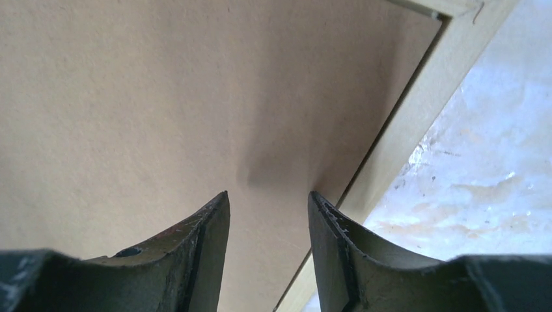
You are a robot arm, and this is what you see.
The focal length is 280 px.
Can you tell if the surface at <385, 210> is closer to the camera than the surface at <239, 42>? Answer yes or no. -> no
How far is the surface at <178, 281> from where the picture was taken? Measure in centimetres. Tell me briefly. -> It's about 6.7 centimeters away.
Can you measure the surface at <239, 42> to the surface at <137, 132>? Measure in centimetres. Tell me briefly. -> Approximately 8.7 centimeters.
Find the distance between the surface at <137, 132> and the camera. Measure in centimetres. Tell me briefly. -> It's 16.9 centimeters away.
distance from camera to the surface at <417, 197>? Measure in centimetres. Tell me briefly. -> 15.0 centimeters, roughly.
